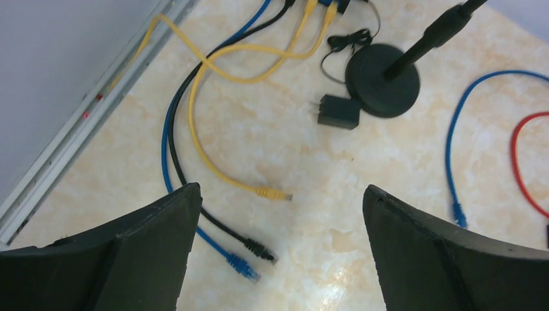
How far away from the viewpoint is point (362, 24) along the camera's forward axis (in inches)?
16.38

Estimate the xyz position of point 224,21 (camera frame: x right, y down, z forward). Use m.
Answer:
(-0.075, -0.183, 0.382)

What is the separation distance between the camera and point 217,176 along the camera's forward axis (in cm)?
34.3

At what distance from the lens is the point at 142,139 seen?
33.7cm

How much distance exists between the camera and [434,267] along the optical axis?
0.257ft

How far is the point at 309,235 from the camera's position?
34.8 centimetres

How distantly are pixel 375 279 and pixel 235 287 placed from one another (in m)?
0.175

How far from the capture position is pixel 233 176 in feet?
1.137

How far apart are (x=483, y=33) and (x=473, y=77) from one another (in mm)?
85

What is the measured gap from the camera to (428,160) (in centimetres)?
39.3

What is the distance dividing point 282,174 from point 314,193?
47 mm

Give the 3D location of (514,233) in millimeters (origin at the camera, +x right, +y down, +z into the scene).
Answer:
(334, 111, 393)

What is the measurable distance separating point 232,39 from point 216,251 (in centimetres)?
26.5

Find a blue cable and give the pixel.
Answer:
[241, 264]

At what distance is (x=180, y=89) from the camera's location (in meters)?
0.335

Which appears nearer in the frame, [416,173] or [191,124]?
[191,124]

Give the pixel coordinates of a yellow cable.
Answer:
[272,192]

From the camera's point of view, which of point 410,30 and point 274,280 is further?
point 410,30

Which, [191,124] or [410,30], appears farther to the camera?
[410,30]

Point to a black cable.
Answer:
[259, 249]
